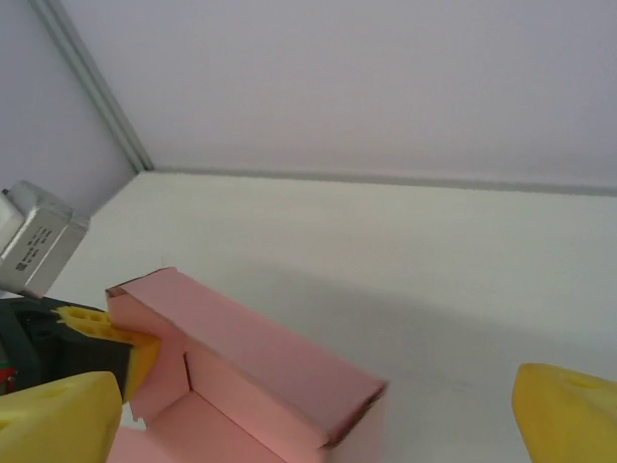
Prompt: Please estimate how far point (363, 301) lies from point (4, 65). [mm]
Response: 583

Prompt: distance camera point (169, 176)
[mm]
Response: 716

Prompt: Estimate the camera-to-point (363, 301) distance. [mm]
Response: 414

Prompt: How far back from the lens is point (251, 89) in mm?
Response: 556

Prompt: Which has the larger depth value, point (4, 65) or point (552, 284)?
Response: point (4, 65)

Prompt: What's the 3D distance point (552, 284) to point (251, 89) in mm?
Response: 443

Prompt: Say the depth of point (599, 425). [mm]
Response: 67

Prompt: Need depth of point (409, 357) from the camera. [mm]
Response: 356

